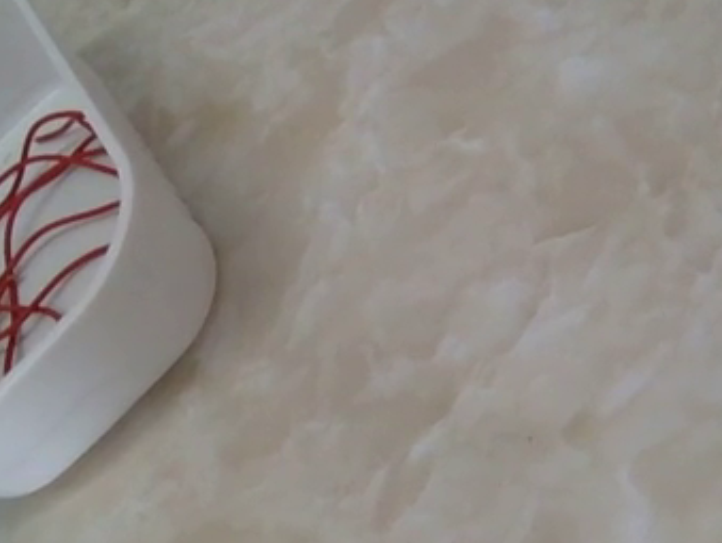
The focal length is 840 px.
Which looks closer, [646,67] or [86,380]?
[646,67]

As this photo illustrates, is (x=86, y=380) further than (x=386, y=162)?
No

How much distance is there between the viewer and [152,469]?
34.0 centimetres

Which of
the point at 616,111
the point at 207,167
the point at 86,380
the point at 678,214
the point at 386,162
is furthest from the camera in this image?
the point at 207,167

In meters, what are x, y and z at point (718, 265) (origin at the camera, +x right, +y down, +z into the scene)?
(0.112, -0.002, 0.251)

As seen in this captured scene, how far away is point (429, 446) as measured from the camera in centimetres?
27.9

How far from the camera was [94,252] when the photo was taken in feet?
1.335

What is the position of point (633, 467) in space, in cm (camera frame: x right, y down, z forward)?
(8.1, 5.8, 23.9)

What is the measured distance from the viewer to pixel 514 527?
0.826 ft

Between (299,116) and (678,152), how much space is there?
0.175 m

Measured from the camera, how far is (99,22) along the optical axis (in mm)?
508

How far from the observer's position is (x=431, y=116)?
0.342 meters

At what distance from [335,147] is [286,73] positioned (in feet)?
0.197

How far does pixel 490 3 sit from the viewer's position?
35.0 centimetres

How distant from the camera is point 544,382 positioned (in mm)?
267

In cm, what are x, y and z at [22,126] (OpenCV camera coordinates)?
(-18.4, -7.9, 48.9)

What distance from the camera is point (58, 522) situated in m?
0.355

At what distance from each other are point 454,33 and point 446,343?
141 millimetres

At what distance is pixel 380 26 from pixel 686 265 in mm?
189

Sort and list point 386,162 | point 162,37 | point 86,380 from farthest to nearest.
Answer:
point 162,37 > point 386,162 > point 86,380

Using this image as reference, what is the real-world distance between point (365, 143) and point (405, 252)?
60mm

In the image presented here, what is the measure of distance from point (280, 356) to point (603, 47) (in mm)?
171

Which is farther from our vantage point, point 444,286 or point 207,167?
point 207,167
